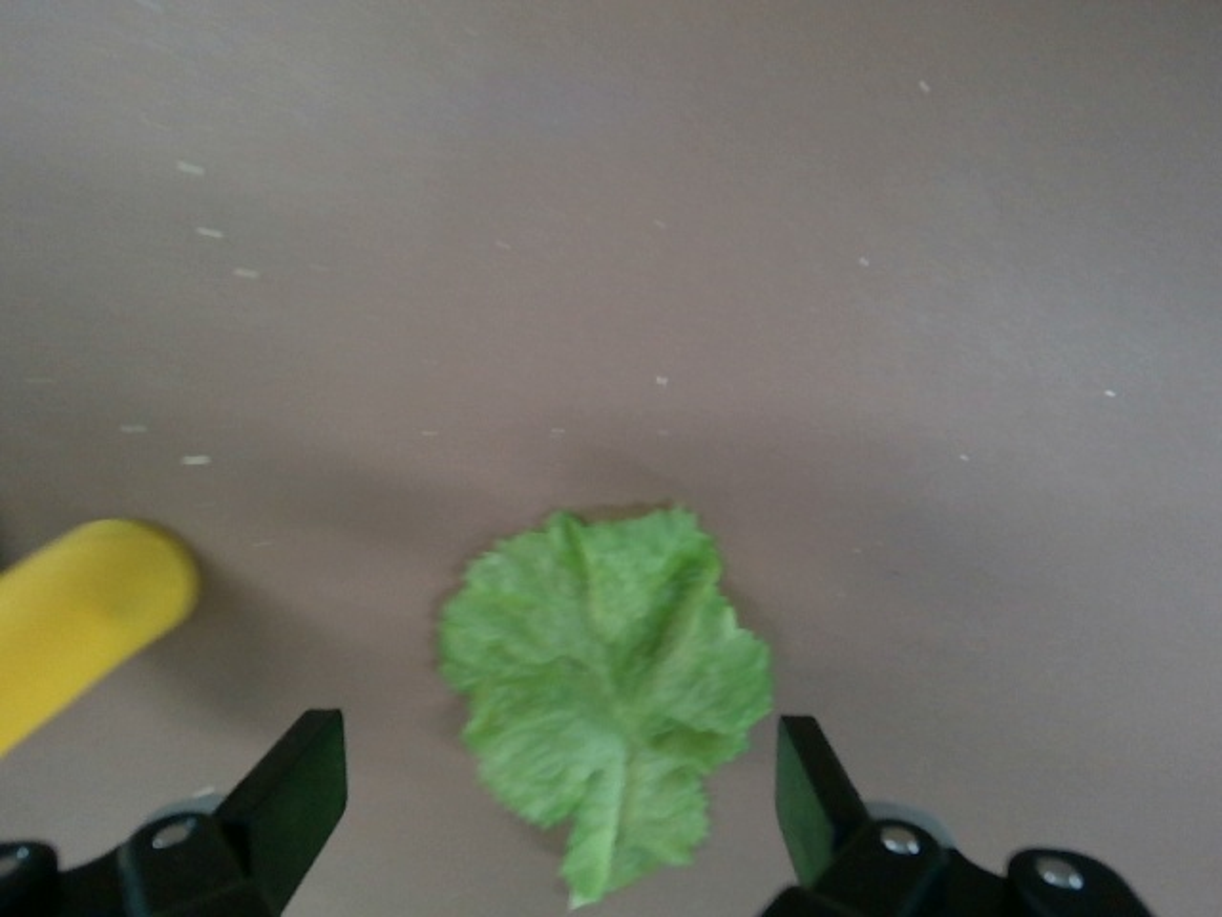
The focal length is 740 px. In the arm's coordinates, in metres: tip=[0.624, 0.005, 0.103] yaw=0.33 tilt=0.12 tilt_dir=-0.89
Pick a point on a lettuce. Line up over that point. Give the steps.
Lettuce: pixel (608, 673)
Going straight down, the gripper lands at: (571, 565)
Error right in the picture: about 0.013 m
Error up in the picture: about -0.042 m
Picture right, in the arm's axes = (cos(yaw), sin(yaw)) = (cos(0.33), sin(0.33)) = (0.946, 0.324)
Picture up, in the arm's axes = (-sin(yaw), cos(yaw)) = (-0.324, 0.946)
Move = error right * picture right + error up * picture up = 0.013 * (0.946, 0.324) + (-0.042) * (-0.324, 0.946) = (0.026, -0.036) m
New position = tip + move = (0.624, 0.005) + (0.026, -0.036) = (0.650, -0.031) m
Length of the move = sqrt(0.026^2 + (-0.036)^2) = 0.044 m
Lined up before moving (within 0.02 m)? 0.044 >= 0.02, so no
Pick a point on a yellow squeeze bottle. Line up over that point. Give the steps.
Yellow squeeze bottle: pixel (111, 583)
Going straight down, the gripper lands at: (571, 565)
Error right in the picture: about -0.144 m
Error up in the picture: about 0.007 m, ignoring height (the point only appears below the landing spot because of the viewpoint)
Picture right, in the arm's axes = (cos(yaw), sin(yaw)) = (cos(0.33), sin(0.33)) = (0.946, 0.324)
Picture up, in the arm's axes = (-sin(yaw), cos(yaw)) = (-0.324, 0.946)
Move = error right * picture right + error up * picture up = -0.144 * (0.946, 0.324) + 0.007 * (-0.324, 0.946) = (-0.138, -0.040) m
New position = tip + move = (0.624, 0.005) + (-0.138, -0.040) = (0.486, -0.035) m
Length of the move = sqrt((-0.138)^2 + (-0.040)^2) = 0.144 m
Lined up before moving (within 0.02 m)? 0.144 >= 0.02, so no
